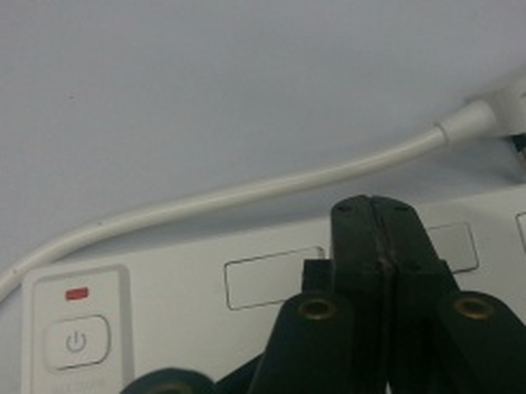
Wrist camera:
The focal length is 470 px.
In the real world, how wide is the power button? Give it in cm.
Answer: Roughly 1.8 cm.
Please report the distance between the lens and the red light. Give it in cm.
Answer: Roughly 13.5 cm.
